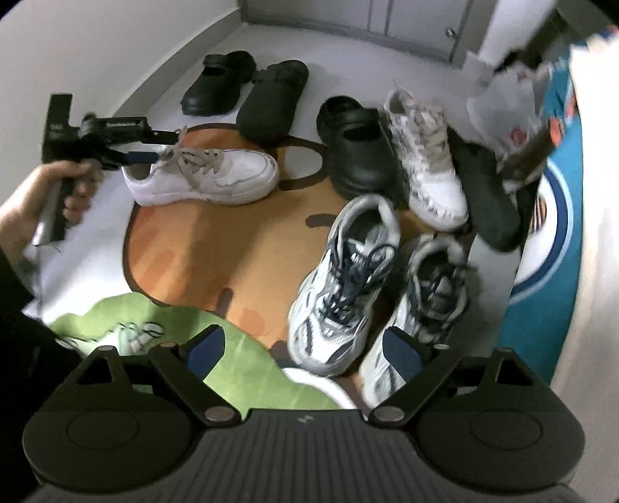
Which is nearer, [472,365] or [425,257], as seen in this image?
[472,365]

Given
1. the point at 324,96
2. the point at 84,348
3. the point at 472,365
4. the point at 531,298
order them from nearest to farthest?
the point at 472,365
the point at 531,298
the point at 84,348
the point at 324,96

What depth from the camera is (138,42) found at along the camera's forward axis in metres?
0.443

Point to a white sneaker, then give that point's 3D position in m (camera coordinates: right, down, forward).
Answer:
[205, 176], at (-0.161, -0.136, 0.419)

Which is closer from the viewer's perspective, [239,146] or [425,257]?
[425,257]

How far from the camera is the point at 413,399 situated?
61 mm

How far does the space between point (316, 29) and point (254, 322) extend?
0.871m

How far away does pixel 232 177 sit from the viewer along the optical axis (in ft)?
1.420

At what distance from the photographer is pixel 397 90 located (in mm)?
440

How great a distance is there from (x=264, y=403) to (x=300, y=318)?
141mm

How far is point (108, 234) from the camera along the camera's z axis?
1.554 ft

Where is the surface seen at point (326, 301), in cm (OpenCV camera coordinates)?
(2.1, 4.6, 33.7)

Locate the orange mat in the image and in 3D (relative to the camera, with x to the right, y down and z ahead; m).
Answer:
(217, 248), at (-0.149, -0.024, 0.457)

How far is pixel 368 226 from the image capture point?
14.08 inches

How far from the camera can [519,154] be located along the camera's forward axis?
0.417 meters

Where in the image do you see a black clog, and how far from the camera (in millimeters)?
(358, 155), 420 millimeters

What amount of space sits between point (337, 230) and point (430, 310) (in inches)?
5.80

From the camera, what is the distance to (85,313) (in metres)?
0.421

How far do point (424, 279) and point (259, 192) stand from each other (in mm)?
290

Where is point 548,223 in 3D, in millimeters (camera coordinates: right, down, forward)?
(224, -37, 198)
